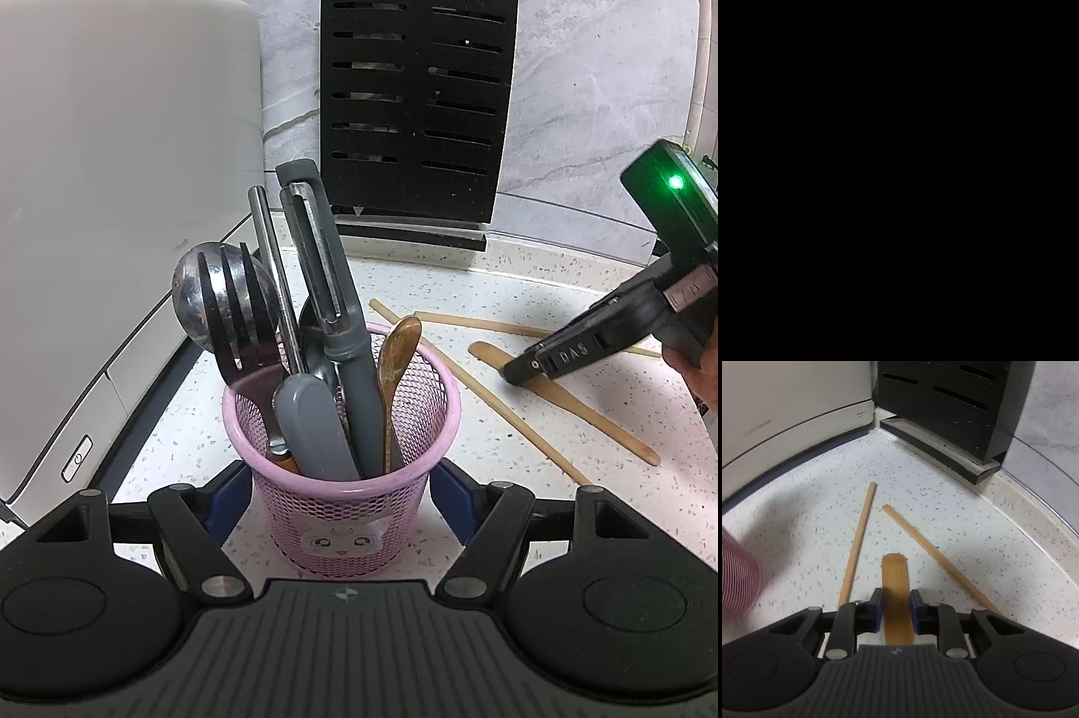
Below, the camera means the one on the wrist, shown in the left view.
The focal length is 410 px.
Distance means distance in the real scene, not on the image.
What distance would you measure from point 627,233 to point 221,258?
43.0cm

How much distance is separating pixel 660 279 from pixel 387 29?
276 millimetres

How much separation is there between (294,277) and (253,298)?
269 mm

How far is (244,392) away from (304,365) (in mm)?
25

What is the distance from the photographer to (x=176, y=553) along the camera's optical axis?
0.217 ft

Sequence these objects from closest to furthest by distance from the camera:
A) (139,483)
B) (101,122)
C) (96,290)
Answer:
(101,122), (96,290), (139,483)

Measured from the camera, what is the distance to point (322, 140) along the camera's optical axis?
0.327m

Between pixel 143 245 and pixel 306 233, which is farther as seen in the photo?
pixel 143 245

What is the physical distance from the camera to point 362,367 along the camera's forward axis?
139 millimetres

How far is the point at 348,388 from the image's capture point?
140mm

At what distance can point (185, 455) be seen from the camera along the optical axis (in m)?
0.236

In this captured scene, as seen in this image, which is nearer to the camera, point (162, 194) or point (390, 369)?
point (390, 369)

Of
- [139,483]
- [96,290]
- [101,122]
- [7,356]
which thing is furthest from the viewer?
[139,483]

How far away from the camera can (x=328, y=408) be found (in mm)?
134

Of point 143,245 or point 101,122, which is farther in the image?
point 143,245

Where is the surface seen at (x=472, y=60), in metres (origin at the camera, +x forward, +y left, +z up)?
(0.260, -0.094, 0.242)

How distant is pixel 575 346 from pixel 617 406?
13.2 cm

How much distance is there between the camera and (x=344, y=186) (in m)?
0.353

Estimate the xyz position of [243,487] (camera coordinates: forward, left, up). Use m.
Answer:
(0.130, 0.039, -0.043)

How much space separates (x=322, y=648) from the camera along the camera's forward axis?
4.7 cm

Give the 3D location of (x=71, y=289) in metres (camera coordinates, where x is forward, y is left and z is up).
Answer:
(0.162, 0.139, 0.035)

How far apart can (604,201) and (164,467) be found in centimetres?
46.5

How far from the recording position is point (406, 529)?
0.545 feet
